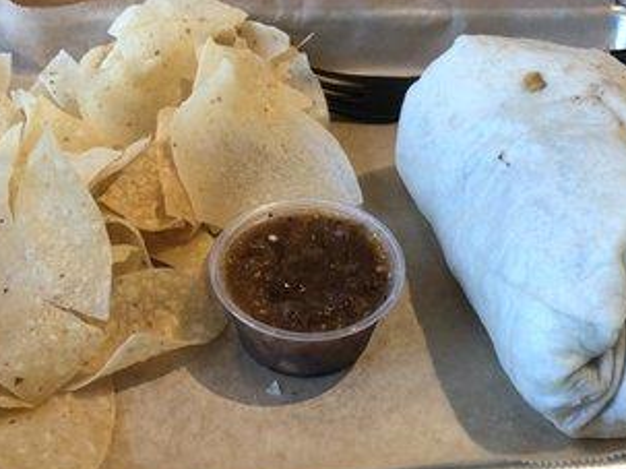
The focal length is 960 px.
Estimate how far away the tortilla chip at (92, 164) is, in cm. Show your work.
Opposite edges: (68, 152), (122, 152)
Physical size ≈ 2.0 cm
Size in pixels = 122 - 68 = 54 px
Distance from the camera = focal length * physical size / size in pixels = 960 * 2.0 / 54 = 35.6 cm
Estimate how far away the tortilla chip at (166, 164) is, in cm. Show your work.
Opposite edges: (160, 110), (183, 222)
Physical size ≈ 4.3 cm
Size in pixels = sqrt((183 - 160)^2 + (222 - 110)^2) = 114 px
Distance from the camera = focal length * physical size / size in pixels = 960 * 4.3 / 114 = 36.2 cm
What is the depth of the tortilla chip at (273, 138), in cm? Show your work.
Opposite edges: (171, 154), (346, 154)
Physical size ≈ 6.7 cm
Size in pixels = 346 - 171 = 175 px
Distance from the camera = focal length * physical size / size in pixels = 960 * 6.7 / 175 = 36.8 cm
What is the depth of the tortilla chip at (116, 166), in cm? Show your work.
Opposite edges: (91, 192), (149, 136)
Physical size ≈ 2.9 cm
Size in pixels = sqrt((149 - 91)^2 + (192 - 136)^2) = 81 px
Distance from the camera = focal length * physical size / size in pixels = 960 * 2.9 / 81 = 34.4 cm
